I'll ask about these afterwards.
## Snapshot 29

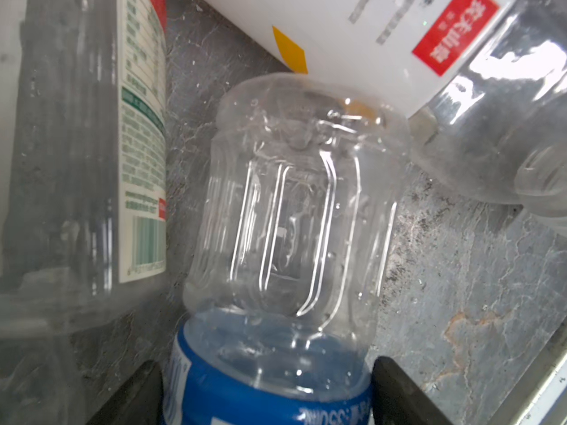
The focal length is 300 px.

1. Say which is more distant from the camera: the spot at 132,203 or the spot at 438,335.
spot at 438,335
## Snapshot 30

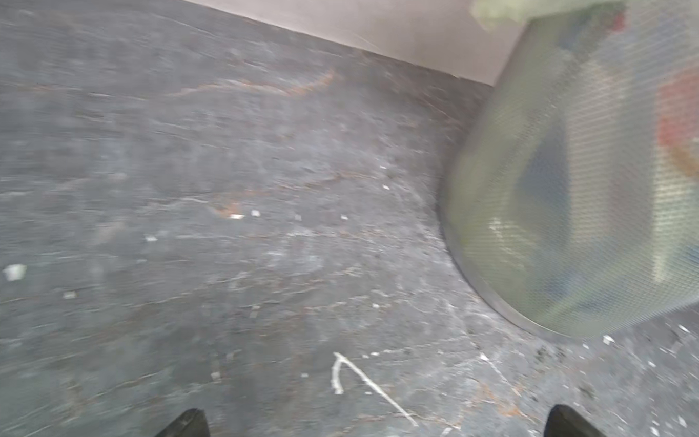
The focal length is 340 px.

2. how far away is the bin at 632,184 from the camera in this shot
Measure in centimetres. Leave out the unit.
17.8
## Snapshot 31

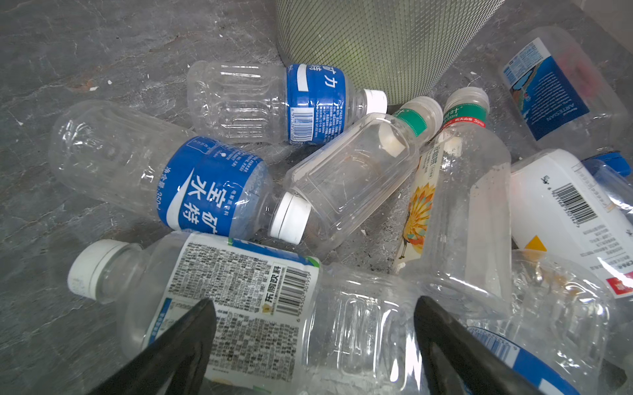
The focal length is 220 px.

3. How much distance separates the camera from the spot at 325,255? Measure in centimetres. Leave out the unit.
18.5
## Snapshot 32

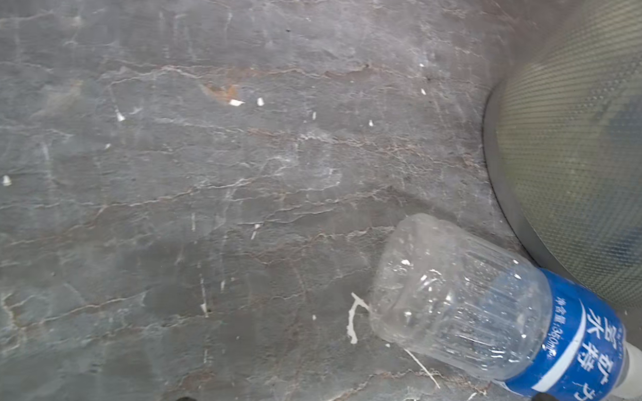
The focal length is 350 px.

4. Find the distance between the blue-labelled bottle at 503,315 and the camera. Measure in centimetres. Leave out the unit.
15.3
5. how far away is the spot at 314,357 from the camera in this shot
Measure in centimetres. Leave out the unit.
17.5
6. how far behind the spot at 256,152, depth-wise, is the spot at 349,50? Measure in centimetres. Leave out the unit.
4.8
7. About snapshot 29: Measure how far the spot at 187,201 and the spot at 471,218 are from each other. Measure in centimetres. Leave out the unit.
13.0
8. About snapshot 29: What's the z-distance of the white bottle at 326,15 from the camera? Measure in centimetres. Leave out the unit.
8.5
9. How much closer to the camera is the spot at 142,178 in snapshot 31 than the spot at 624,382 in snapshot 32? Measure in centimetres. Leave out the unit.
3.3
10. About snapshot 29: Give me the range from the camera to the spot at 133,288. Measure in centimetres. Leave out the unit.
7.6
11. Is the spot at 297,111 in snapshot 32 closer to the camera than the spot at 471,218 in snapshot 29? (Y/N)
N
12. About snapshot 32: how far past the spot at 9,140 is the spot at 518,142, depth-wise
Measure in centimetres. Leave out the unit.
3.8
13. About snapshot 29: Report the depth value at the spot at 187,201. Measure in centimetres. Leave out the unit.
13.0
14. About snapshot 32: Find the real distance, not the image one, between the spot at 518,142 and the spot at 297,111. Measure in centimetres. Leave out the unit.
14.7
